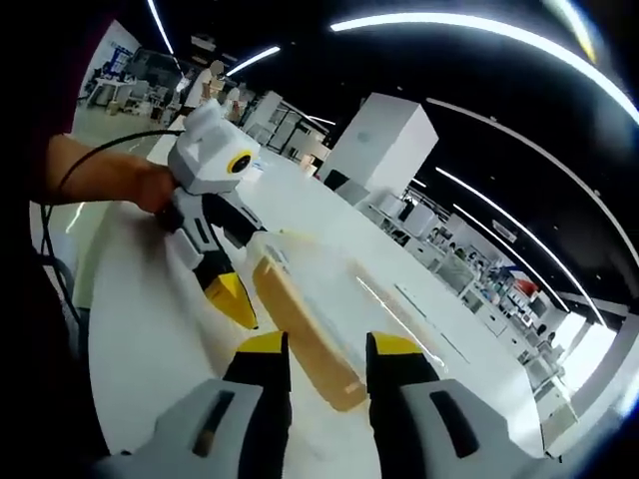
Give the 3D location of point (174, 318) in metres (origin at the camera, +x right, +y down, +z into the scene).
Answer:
(-0.139, 0.067, 0.139)

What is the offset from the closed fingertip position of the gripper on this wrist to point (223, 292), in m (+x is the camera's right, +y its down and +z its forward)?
(-0.094, -0.017, 0.015)

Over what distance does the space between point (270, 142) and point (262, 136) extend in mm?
329

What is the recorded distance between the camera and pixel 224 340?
0.515 feet

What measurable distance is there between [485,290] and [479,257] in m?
3.672

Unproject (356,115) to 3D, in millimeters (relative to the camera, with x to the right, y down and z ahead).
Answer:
(468, -2372, 3393)

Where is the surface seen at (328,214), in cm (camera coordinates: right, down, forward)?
(-1.1, -11.3, 82.7)

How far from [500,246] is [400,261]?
681.0 centimetres

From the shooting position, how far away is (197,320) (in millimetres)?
155

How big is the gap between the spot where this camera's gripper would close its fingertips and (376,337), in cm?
2.9

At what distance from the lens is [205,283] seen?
0.143 m

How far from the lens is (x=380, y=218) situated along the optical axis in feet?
10.932

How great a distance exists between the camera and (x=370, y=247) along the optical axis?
746mm

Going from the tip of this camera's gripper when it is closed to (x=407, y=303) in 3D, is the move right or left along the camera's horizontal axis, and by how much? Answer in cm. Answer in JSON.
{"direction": "right", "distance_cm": 17.6}

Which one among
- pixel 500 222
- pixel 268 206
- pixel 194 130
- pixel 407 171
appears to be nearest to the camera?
pixel 194 130

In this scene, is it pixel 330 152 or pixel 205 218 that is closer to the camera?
pixel 205 218

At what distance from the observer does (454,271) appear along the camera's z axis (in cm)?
201.0

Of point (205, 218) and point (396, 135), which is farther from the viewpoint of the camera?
point (396, 135)

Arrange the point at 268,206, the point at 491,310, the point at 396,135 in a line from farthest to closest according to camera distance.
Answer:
the point at 396,135 → the point at 491,310 → the point at 268,206

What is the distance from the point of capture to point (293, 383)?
0.521 feet

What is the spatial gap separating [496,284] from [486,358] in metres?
5.806

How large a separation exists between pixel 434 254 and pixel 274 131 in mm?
5632

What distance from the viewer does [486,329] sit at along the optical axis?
737 mm

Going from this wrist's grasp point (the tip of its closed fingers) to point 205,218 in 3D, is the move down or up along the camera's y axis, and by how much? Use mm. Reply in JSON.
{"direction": "up", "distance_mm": 77}

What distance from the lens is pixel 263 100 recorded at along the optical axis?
494.8cm

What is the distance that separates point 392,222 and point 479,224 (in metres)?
4.782

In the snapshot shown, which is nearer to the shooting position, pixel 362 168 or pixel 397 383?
pixel 397 383
